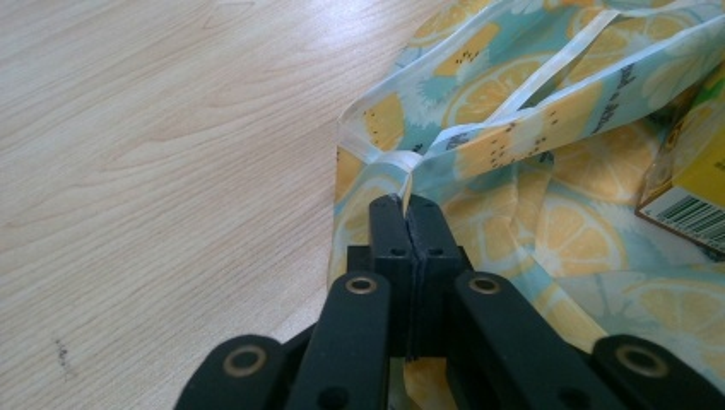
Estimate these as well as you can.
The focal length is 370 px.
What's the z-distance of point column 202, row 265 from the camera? 139 millimetres
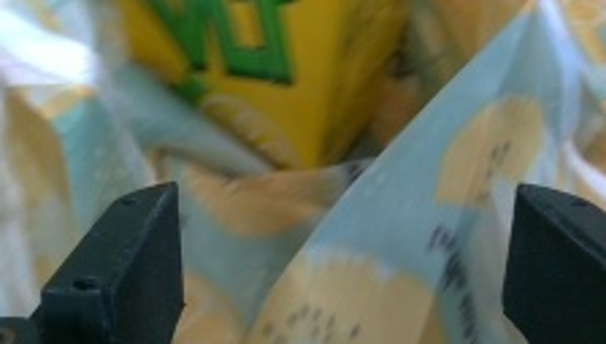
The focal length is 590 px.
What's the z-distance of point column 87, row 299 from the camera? 67 millimetres
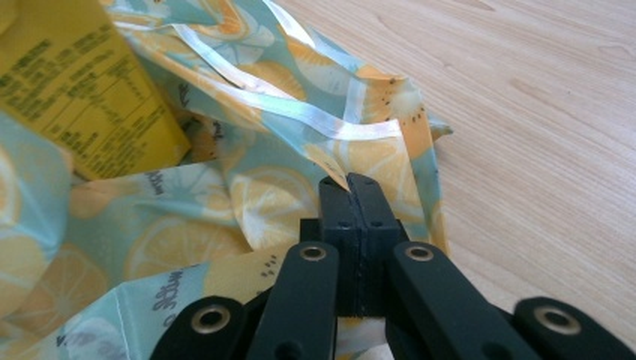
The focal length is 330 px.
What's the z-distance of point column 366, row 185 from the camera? 100 millimetres
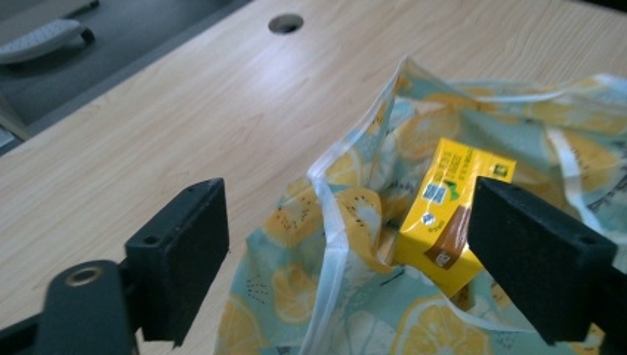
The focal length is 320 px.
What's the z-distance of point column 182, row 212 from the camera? 77 millimetres
